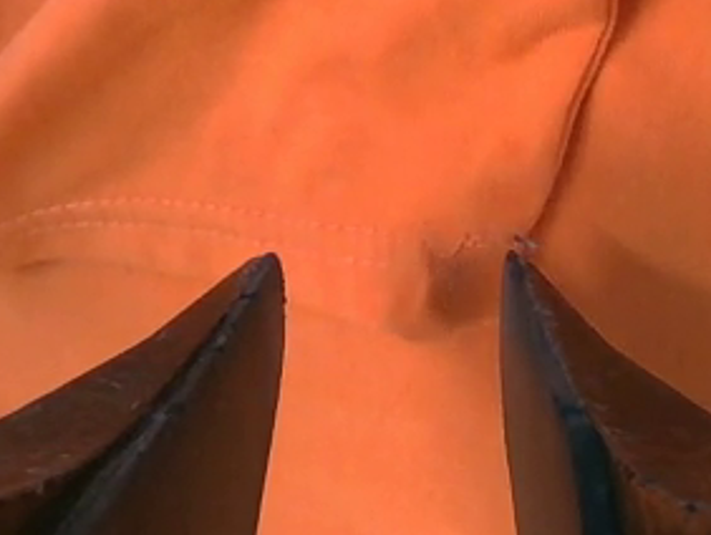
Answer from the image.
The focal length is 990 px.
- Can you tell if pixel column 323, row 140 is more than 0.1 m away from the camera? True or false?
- true
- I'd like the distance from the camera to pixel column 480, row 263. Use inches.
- roughly 6.6 in
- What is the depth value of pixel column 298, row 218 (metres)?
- roughly 0.185 m
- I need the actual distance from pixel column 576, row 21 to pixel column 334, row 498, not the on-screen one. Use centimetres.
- roughly 11.2 cm
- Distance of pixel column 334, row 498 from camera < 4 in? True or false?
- false
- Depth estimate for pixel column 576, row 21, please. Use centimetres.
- roughly 14.2 cm
